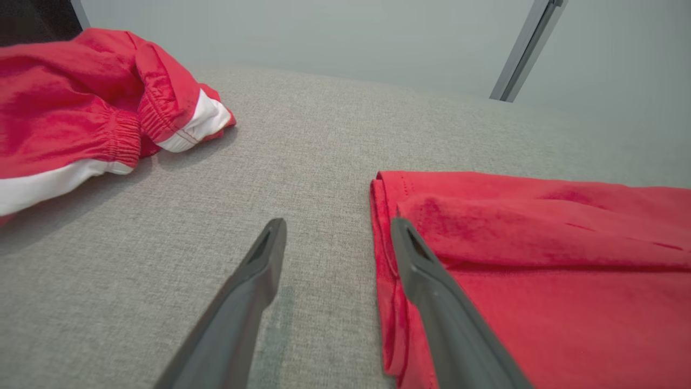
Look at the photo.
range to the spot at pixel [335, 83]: 33.2 cm
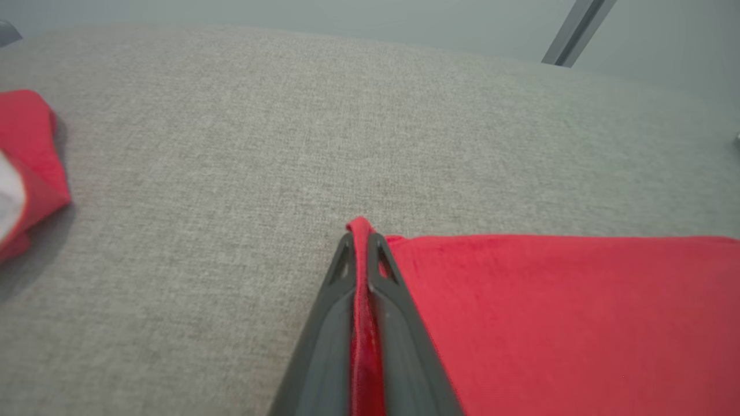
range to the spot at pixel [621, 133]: 16.7 cm
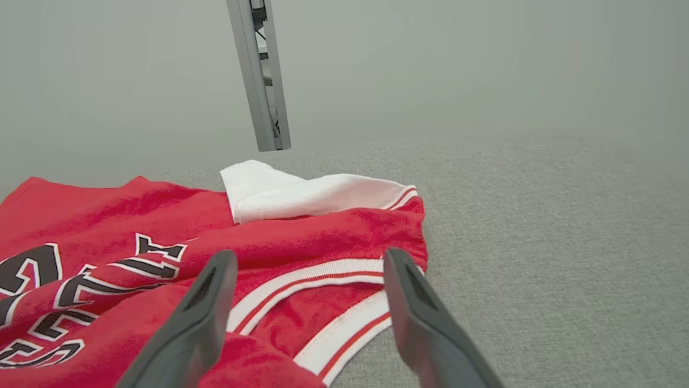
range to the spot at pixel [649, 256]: 25.1 cm
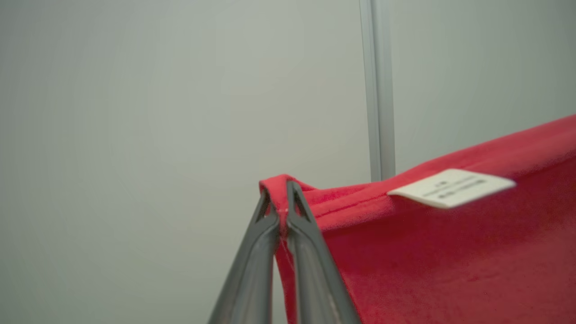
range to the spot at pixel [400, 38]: 43.6 cm
